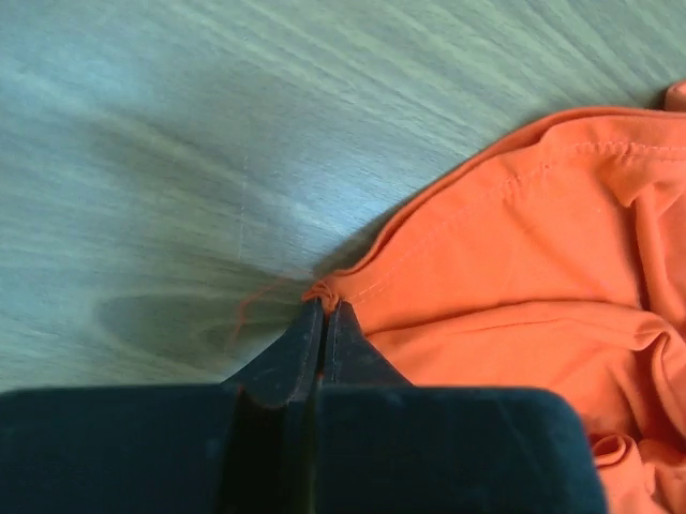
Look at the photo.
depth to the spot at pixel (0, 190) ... 110 mm.
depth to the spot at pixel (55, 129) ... 111 mm.
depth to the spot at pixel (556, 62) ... 164 mm.
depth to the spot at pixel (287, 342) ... 102 mm.
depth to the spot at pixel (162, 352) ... 136 mm.
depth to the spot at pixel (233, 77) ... 124 mm.
